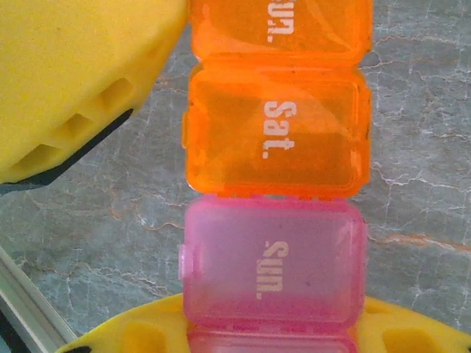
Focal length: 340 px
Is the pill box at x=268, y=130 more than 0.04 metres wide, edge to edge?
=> No
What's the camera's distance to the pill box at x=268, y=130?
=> The camera is 0.072 metres from the pill box at x=268, y=130.
